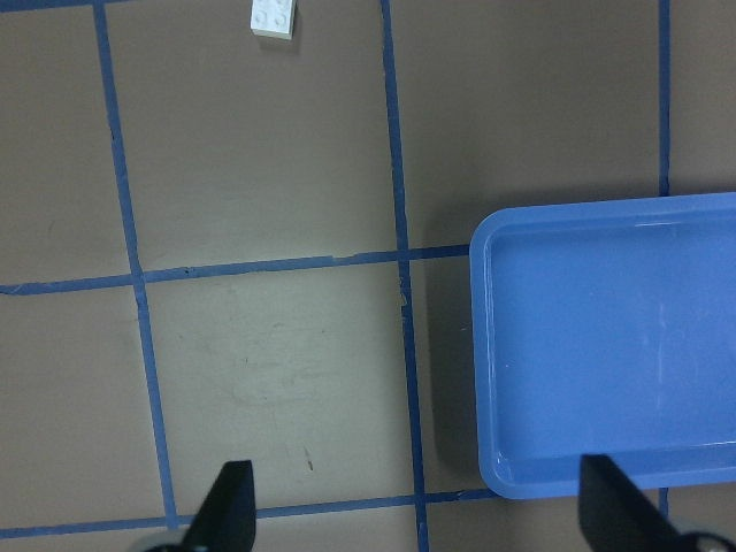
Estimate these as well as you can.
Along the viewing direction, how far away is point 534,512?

approximately 52.3 cm

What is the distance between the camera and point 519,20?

approximately 46.1 cm

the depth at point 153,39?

approximately 45.5 cm

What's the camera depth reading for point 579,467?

approximately 50.3 cm

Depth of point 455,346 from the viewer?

approximately 49.8 cm

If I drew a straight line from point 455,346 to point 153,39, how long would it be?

approximately 37.9 cm

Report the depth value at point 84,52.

approximately 45.5 cm

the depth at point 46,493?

approximately 50.9 cm

